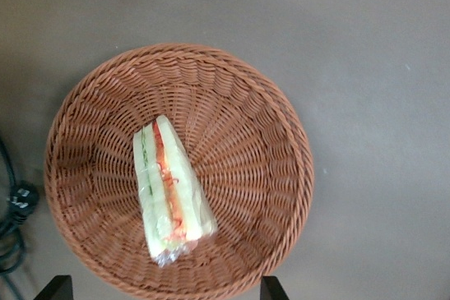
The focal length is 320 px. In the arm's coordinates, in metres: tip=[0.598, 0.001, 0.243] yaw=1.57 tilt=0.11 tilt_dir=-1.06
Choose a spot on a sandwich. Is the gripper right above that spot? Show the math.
Sandwich: pixel (169, 193)
Where the gripper would land: (192, 203)
Gap right in the image ≈ -0.022 m
Gap up in the image ≈ 0.008 m
Image right, in the arm's axes = (cos(yaw), sin(yaw)) = (cos(1.57), sin(1.57)) = (0.001, 1.000)
Image up, in the arm's axes = (-sin(yaw), cos(yaw)) = (-1.000, 0.001)
Move = gap right × image right + gap up × image up = -0.022 × (0.001, 1.000) + 0.008 × (-1.000, 0.001) = (-0.008, -0.022) m
Target = tip + move = (0.598, 0.001) + (-0.008, -0.022) = (0.590, -0.021) m
Length of the move = √((-0.008)² + (-0.022)²) = 0.023 m
Lined up (within 0.02 m)? 0.023 ≥ 0.02, so no
